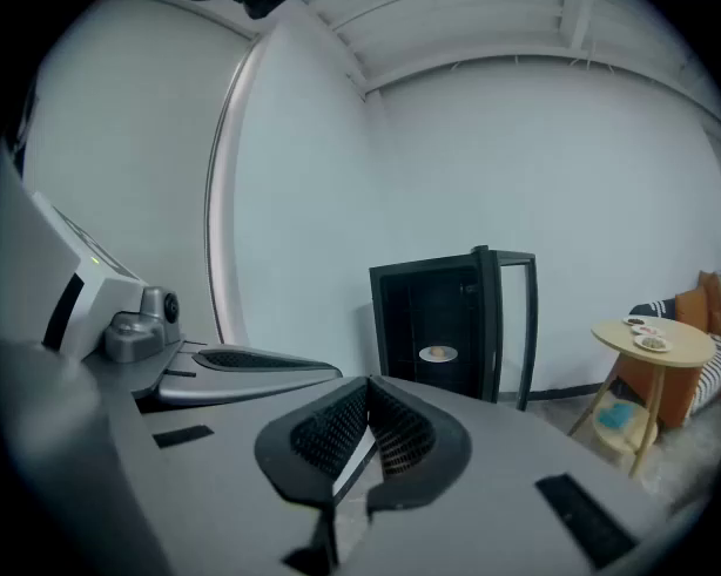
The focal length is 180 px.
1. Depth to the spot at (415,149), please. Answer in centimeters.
Roughly 109.5 cm.
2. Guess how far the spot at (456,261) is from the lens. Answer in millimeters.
The camera is 493 mm from the spot at (456,261).
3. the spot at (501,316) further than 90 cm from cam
No
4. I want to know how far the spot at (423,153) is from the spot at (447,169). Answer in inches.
~9.2 in
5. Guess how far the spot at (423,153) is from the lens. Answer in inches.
The camera is 42.2 in from the spot at (423,153).
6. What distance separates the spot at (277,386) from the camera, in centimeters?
8.6 cm from the camera.
